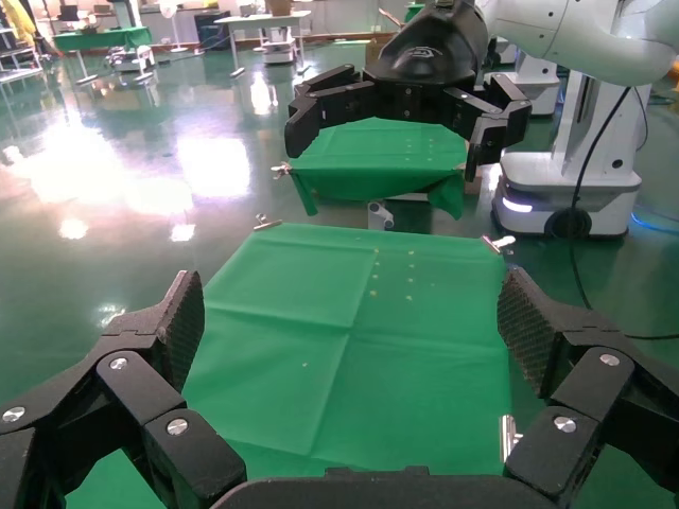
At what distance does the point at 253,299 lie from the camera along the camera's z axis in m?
0.908

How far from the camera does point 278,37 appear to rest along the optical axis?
610.9cm

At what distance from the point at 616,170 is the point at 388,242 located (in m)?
1.164

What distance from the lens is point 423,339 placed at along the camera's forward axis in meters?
0.817

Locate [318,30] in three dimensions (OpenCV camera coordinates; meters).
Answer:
(-0.297, -3.158, 6.502)

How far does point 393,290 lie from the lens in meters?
0.939

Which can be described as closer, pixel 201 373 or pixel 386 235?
pixel 201 373

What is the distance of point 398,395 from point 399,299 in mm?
237

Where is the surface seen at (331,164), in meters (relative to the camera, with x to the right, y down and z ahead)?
(-0.028, -0.294, 1.521)

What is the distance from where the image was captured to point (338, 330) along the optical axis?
2.746 feet

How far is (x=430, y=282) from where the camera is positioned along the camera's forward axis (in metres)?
0.963

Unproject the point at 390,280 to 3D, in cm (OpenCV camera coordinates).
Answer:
(10.6, 5.4, 96.7)

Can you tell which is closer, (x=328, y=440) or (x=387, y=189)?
(x=328, y=440)

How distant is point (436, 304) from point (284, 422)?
0.383 meters

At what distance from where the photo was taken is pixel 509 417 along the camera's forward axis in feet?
2.221

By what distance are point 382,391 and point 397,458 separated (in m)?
0.115

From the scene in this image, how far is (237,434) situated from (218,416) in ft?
0.147

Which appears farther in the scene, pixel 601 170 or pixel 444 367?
pixel 601 170

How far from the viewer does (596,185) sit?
1758 millimetres

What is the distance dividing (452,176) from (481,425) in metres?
1.000

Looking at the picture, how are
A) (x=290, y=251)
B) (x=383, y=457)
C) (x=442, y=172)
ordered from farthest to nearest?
(x=442, y=172)
(x=290, y=251)
(x=383, y=457)

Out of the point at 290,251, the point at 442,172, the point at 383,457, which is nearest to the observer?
the point at 383,457

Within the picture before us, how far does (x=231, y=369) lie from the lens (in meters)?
0.753
